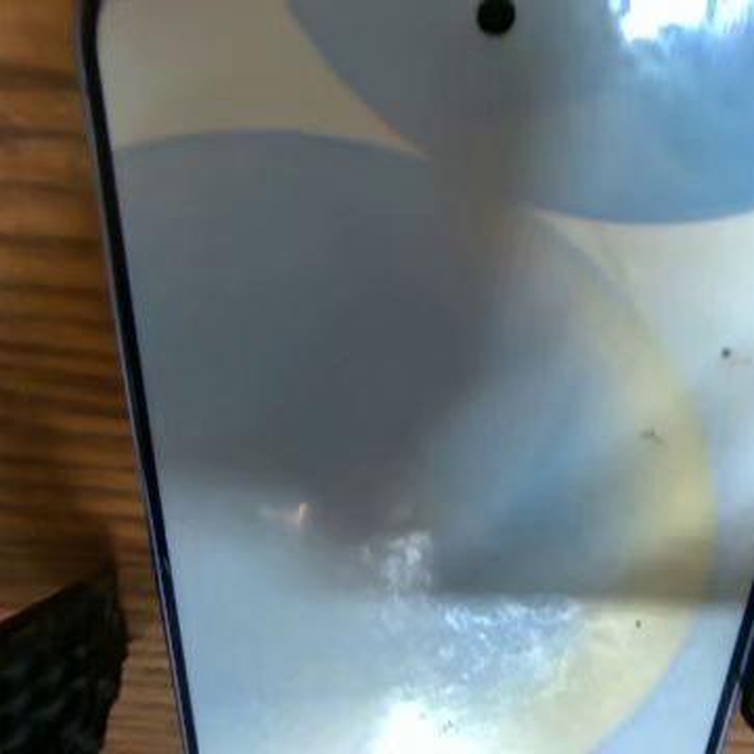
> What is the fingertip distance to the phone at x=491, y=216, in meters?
0.058
